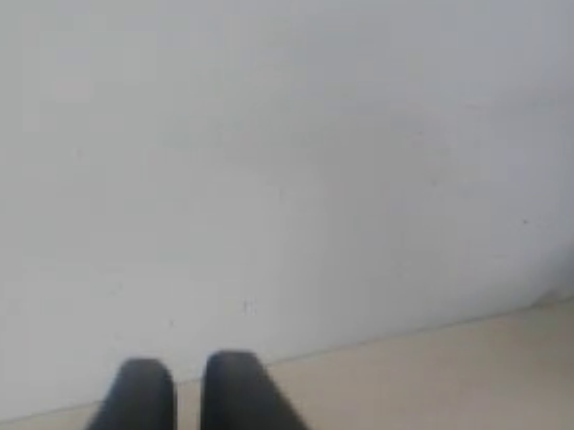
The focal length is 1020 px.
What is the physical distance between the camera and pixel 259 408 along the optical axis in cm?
10.1

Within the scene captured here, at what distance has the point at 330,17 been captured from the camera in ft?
2.13

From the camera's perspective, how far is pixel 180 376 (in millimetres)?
108

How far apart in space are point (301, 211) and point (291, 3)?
0.450 feet

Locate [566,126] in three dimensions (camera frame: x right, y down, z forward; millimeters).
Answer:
(186, -60, 714)

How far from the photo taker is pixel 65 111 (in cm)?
62.6

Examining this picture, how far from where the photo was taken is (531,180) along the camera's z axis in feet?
2.36

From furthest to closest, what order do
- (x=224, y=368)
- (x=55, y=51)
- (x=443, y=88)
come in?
1. (x=443, y=88)
2. (x=55, y=51)
3. (x=224, y=368)

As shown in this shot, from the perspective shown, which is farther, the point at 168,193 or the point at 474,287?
the point at 474,287

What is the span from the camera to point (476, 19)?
0.68 meters

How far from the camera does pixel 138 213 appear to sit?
656mm

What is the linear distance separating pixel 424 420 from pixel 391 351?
0.10 meters

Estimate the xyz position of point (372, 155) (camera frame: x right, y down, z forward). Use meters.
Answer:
(0.056, -0.039, 0.685)

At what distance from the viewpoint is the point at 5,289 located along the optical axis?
2.131 feet

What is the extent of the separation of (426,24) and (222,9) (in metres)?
0.13

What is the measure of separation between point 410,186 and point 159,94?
0.596 feet

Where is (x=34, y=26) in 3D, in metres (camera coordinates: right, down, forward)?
(-0.152, -0.114, 0.607)

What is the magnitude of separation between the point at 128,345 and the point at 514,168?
28.7cm

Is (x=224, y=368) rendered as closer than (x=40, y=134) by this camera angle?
Yes

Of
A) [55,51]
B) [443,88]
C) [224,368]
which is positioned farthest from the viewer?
[443,88]

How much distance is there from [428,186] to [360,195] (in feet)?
0.16

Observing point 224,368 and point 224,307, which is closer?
point 224,368

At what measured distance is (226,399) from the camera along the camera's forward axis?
0.10 meters
